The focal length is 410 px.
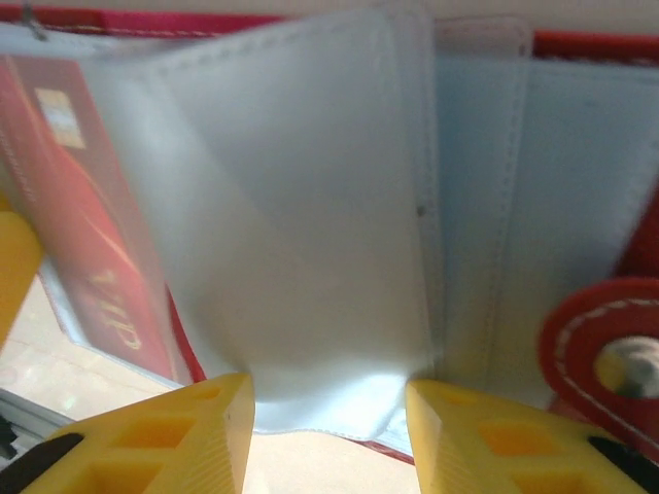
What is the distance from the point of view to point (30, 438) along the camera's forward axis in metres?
0.265

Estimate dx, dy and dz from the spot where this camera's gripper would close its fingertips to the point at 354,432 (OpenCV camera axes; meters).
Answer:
(0.006, 0.014, 0.009)

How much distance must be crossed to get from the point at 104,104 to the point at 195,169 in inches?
0.82

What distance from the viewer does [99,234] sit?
0.322 feet

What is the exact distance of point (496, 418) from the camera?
70 millimetres

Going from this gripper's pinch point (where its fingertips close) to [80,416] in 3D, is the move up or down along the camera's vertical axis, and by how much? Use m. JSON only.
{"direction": "down", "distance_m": 0.053}

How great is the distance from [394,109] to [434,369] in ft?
0.179

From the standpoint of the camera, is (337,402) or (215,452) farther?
(337,402)

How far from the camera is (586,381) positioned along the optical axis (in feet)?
0.221

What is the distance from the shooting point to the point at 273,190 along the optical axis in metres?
0.071

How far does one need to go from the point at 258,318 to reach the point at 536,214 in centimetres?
5.8

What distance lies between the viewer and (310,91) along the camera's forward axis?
0.061 meters

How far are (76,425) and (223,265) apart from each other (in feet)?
0.120

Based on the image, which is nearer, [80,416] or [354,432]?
[354,432]

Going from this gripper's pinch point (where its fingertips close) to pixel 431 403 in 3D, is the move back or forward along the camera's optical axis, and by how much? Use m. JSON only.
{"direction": "back", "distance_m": 0.018}

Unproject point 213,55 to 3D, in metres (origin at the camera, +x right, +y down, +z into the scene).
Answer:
(-0.017, -0.029, 0.061)

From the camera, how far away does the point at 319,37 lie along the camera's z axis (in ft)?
0.188

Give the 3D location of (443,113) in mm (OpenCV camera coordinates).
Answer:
(17, -20, 61)

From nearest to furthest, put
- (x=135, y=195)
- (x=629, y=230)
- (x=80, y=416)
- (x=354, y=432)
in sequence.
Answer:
(x=629, y=230)
(x=135, y=195)
(x=354, y=432)
(x=80, y=416)

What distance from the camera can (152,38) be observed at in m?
0.072

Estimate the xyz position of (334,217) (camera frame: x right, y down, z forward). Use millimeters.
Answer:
(1, -5, 71)

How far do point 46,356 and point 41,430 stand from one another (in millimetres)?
107

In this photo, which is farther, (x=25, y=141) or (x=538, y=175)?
(x=25, y=141)

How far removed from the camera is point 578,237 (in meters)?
0.062

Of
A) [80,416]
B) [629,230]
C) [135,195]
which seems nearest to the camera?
[629,230]

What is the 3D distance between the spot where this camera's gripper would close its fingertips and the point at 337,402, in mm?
6
